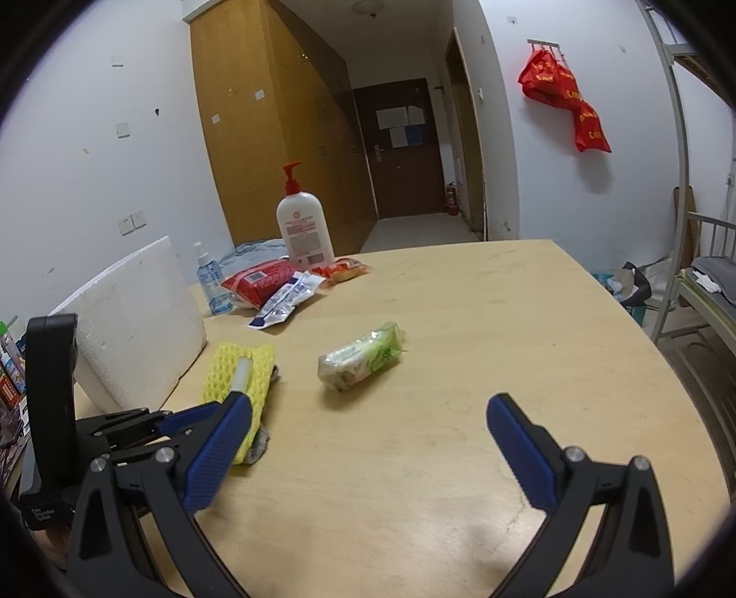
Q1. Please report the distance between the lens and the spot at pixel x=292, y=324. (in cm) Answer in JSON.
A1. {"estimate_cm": 35.8}

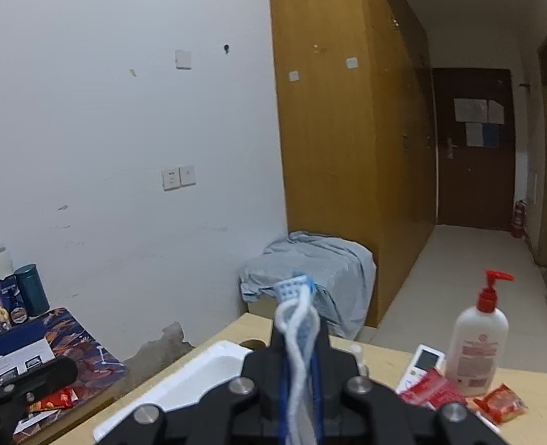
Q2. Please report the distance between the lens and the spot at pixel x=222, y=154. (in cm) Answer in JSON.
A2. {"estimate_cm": 147.6}

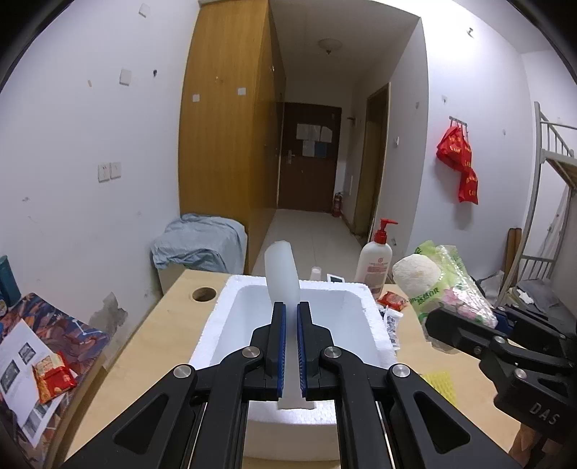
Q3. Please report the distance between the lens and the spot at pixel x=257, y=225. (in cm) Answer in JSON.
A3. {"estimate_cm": 212.8}

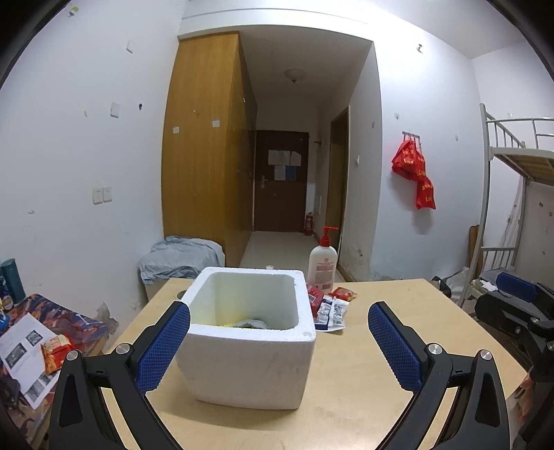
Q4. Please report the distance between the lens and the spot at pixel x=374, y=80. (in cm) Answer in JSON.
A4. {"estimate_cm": 139.8}

